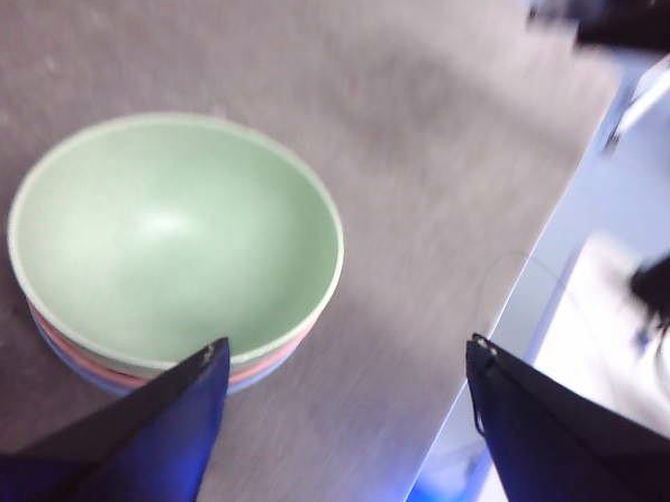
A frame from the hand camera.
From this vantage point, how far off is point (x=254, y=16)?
About 21.2 inches from the camera.
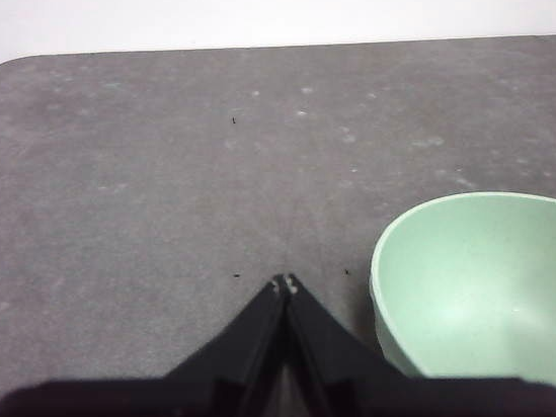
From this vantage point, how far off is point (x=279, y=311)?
About 4.3 inches from the camera.
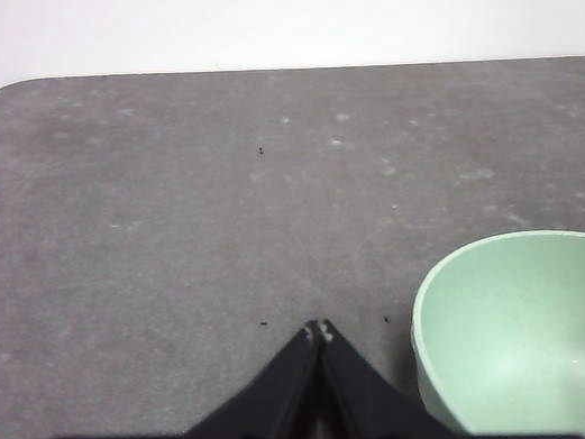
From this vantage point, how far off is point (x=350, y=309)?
About 12.2 inches from the camera.
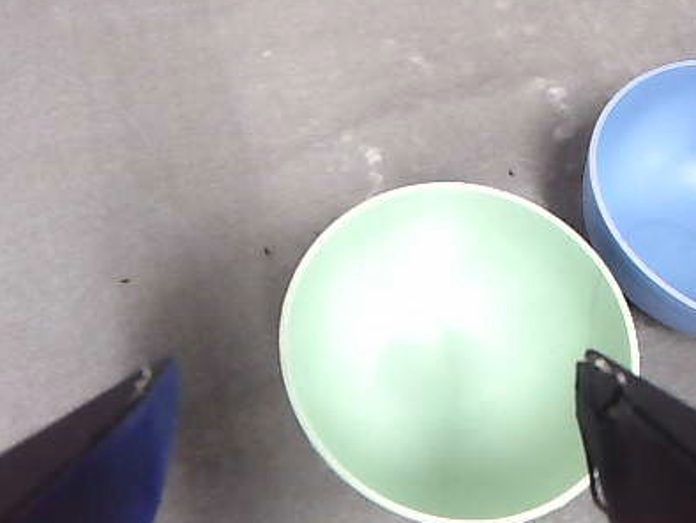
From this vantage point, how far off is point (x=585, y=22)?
About 19.8 inches from the camera.
